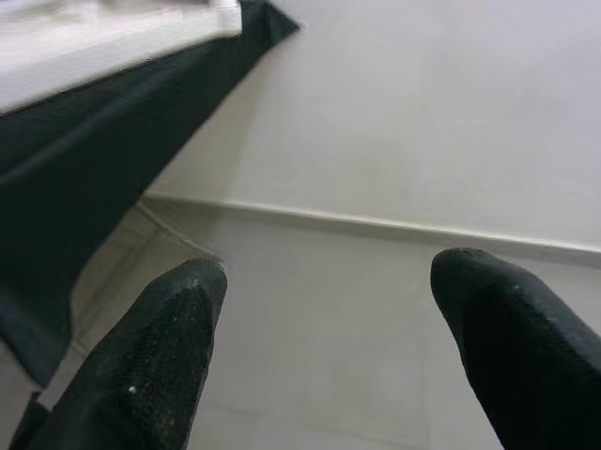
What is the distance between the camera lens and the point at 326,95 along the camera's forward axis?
92.7cm

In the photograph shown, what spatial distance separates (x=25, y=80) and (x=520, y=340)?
440mm

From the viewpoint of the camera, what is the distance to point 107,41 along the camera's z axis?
41.9 cm

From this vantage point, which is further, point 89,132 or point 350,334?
point 350,334

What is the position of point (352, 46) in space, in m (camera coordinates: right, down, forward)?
(0.109, -0.395, 0.847)

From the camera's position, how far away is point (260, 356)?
2.953 ft

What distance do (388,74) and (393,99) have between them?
0.198ft

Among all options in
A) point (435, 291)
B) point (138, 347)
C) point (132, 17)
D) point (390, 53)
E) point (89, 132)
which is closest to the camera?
point (138, 347)

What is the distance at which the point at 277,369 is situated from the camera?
88.2 cm

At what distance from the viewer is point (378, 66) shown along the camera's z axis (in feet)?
2.820

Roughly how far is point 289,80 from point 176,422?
93.8cm

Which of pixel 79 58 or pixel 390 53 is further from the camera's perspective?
pixel 390 53

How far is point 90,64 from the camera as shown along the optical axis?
407 mm

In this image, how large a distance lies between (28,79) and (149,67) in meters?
0.139

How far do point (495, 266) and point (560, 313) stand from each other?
0.018 metres

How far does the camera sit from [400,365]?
0.881 m

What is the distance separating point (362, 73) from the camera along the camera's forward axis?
0.877 m

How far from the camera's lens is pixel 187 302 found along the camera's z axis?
0.255 ft

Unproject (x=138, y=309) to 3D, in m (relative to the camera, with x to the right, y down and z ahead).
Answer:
(-0.031, 0.016, 0.072)

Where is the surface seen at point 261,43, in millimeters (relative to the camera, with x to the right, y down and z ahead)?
(-85, -367, 774)

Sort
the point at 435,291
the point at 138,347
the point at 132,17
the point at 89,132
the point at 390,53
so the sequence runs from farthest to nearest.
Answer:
the point at 390,53 → the point at 132,17 → the point at 89,132 → the point at 435,291 → the point at 138,347

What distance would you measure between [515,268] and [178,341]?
2.70 inches

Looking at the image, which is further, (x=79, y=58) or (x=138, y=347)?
(x=79, y=58)
